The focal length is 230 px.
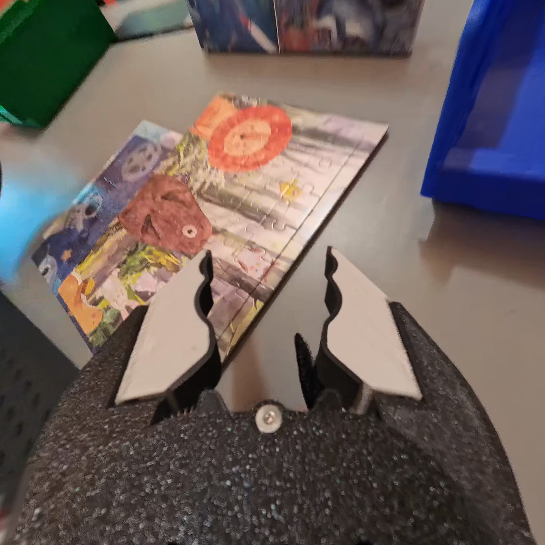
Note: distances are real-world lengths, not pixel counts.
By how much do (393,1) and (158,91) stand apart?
0.322m

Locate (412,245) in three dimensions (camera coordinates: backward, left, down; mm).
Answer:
(-155, -95, -18)

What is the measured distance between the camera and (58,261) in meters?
0.284

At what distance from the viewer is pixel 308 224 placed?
0.606 feet

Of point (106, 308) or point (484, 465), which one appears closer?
point (484, 465)

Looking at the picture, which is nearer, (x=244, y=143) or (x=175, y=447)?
(x=175, y=447)

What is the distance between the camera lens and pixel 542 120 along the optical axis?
0.154m

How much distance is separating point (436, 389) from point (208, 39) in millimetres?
469

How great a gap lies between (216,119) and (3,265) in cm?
36.0

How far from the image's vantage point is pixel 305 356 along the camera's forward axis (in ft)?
0.499

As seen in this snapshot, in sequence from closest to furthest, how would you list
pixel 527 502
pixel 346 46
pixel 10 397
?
pixel 527 502 < pixel 10 397 < pixel 346 46

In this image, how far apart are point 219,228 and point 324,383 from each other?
0.173m

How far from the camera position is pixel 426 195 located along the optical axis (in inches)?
5.39

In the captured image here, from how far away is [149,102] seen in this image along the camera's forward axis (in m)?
0.350

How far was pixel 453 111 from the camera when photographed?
0.097 m

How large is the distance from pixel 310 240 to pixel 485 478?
153 mm

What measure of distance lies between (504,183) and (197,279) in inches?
5.95

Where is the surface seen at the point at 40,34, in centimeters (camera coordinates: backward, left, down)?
(-40.9, 41.0, -42.2)

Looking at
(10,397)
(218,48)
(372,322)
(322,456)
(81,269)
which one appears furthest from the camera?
(218,48)

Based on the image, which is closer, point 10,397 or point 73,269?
point 10,397

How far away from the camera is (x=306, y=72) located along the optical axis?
254mm

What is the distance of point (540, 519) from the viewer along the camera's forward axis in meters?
0.099

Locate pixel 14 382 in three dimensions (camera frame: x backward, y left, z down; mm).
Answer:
(-209, 234, 100)
